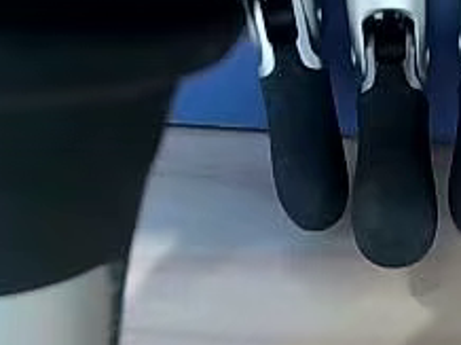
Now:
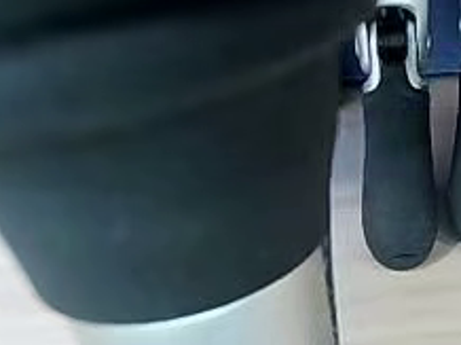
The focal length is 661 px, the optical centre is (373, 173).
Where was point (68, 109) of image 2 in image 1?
on the gripper
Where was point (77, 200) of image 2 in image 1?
on the gripper
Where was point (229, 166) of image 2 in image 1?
on the gripper
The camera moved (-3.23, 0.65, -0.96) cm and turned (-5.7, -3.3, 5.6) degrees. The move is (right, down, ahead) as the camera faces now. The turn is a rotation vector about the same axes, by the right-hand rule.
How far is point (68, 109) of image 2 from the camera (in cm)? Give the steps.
Same point in image 1: it moves with the camera, so can't triangulate
Depth by eye ≈ 5.4 cm
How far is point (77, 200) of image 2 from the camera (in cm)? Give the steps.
Same point in image 1: it moves with the camera, so can't triangulate
Depth by eye ≈ 6.1 cm
